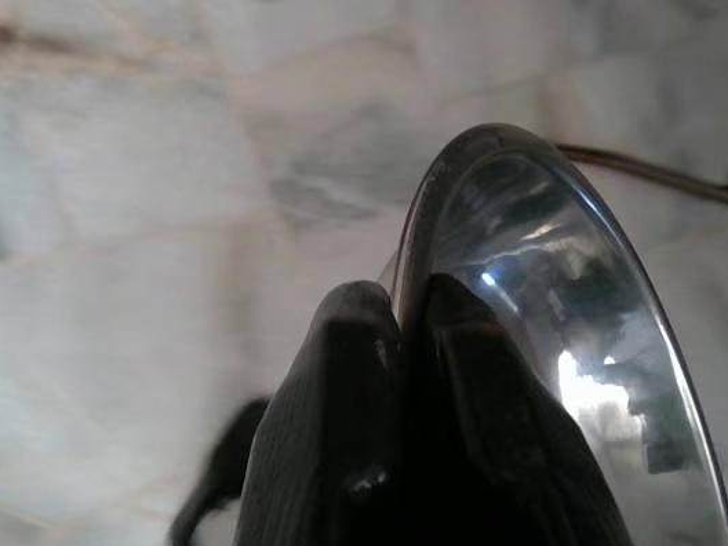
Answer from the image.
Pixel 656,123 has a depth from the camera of eight hundred sixty-seven millimetres.
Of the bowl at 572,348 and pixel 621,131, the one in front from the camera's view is the bowl at 572,348.
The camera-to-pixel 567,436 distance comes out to sixty-three millimetres.
